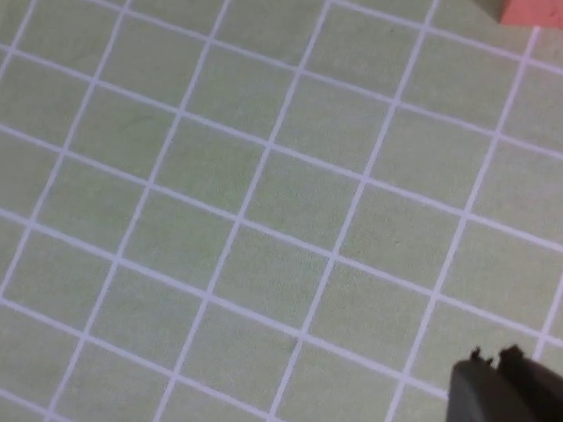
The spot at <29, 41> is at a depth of 0.37 metres.
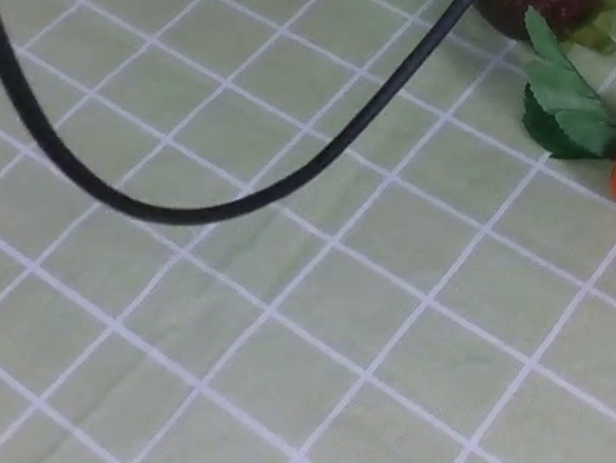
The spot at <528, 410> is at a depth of 0.43 metres.
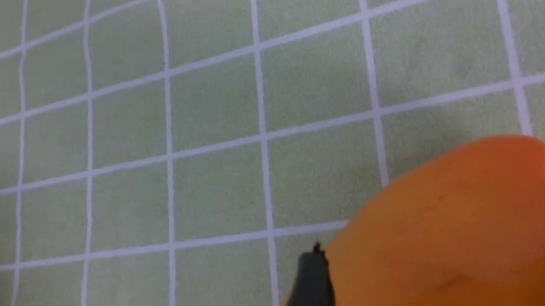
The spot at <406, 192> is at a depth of 0.15 metres.
